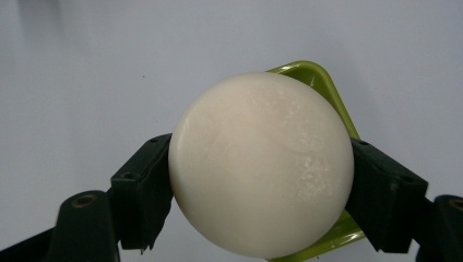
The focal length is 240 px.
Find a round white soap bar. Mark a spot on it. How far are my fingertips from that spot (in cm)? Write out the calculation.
Where the fingertips would meet: at (249, 144), depth ≈ 11.2 cm
Round white soap bar: at (261, 157), depth ≈ 7.2 cm
Forward = object depth - fingertip depth = 7.2 - 11.2 = -4.0 cm
Right of the fingertips ≈ 0.0 cm
Down from the fingertips ≈ 0.2 cm
Distance = √(forward² + right² + down²) = √((-4.0)² + 0.0² + 0.2²) = 4.0 cm
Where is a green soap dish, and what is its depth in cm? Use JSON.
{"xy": [304, 71], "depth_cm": 18.0}
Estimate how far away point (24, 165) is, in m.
0.204
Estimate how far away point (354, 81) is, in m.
0.211
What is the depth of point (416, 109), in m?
0.202
